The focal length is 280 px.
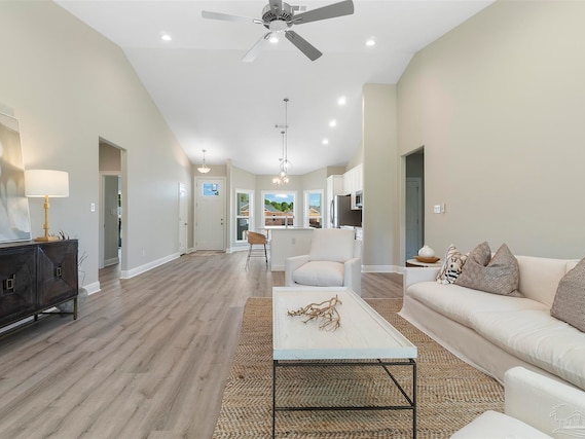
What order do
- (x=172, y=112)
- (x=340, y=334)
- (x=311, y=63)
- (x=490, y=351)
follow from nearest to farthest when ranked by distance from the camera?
(x=340, y=334) < (x=490, y=351) < (x=311, y=63) < (x=172, y=112)

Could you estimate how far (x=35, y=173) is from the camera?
2533 mm

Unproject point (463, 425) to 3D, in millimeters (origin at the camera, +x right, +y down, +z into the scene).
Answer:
(839, 1018, 1430)

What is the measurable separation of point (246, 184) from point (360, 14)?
21.1ft

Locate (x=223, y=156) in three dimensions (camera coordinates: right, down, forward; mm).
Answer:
(-2044, -1839, 8115)

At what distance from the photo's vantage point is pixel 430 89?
4.30m

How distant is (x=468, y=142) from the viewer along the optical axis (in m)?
3.59

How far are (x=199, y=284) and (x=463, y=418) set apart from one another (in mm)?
3636

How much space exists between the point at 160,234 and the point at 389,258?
15.7 ft

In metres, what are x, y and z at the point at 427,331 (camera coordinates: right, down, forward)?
(1.19, 0.99, 2.55)

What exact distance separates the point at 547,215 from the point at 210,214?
773 cm

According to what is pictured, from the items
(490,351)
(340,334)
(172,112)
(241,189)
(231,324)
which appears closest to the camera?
(340,334)

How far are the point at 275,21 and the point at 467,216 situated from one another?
3150 millimetres

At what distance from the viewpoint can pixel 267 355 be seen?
6.76 feet

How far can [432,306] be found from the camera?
2466mm

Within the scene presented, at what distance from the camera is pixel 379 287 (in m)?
4.25

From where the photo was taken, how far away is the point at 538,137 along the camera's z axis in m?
2.77

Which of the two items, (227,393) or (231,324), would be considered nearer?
(227,393)

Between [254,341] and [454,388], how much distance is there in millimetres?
1403

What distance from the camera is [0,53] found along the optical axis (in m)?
2.41

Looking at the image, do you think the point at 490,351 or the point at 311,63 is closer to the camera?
the point at 490,351

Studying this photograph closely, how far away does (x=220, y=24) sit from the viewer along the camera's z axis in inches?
144
